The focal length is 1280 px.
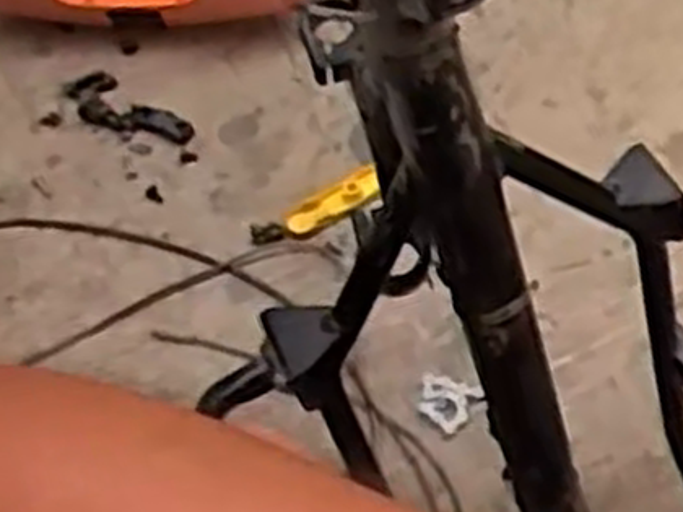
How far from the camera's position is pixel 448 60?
0.567 metres

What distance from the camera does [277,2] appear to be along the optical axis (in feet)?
3.377

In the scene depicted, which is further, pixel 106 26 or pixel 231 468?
pixel 106 26

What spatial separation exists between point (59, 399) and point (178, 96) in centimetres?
71.8

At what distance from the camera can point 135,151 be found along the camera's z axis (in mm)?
1022

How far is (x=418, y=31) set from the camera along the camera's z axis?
1.771 feet

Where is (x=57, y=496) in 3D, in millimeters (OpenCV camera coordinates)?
(-69, 58, 317)

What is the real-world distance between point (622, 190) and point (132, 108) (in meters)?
0.478

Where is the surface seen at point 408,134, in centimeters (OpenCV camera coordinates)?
(3.2, -5.8, 60.5)

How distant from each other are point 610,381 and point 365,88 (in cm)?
37.1

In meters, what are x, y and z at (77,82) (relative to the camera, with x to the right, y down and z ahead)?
(-0.210, -0.139, 1.034)

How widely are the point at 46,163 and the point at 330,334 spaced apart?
0.435 meters

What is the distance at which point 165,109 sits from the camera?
1.031 metres

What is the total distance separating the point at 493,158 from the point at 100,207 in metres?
0.470

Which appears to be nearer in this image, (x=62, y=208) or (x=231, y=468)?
(x=231, y=468)

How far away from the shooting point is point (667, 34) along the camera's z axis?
3.457ft

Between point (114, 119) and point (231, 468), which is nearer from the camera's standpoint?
point (231, 468)

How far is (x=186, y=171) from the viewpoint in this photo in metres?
1.015

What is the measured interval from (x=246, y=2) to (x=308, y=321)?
0.434m

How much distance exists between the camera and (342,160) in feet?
3.357

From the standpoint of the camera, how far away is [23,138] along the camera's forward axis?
103.3cm
